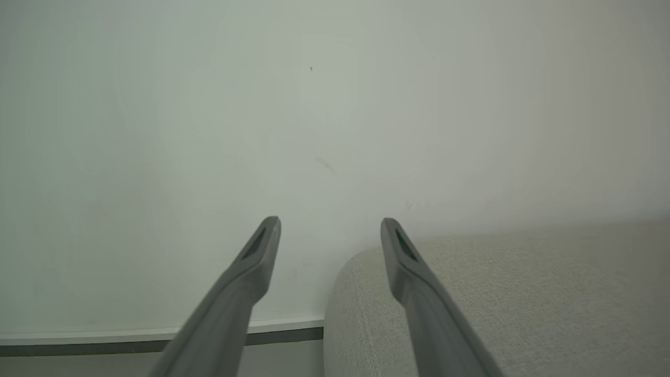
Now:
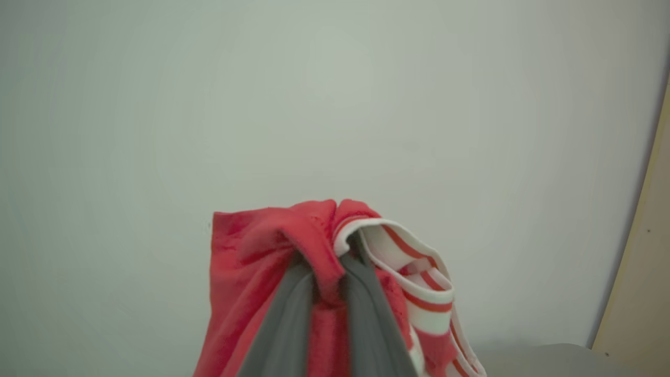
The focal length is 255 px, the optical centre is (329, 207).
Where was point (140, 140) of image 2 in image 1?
out of view
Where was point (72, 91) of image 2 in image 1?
out of view
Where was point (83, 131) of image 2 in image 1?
out of view
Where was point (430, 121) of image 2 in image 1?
out of view
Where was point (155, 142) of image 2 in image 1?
out of view
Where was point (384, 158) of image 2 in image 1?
out of view
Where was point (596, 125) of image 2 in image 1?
out of view
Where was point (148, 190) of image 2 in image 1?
out of view
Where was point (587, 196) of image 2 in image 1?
out of view
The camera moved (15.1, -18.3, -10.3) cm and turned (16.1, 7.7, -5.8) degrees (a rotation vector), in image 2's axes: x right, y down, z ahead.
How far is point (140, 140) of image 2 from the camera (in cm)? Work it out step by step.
Match in image 1: out of view, so can't triangulate
Estimated depth: about 42.8 cm
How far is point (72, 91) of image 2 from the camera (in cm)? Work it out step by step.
Match in image 1: out of view, so can't triangulate
Estimated depth: about 40.0 cm
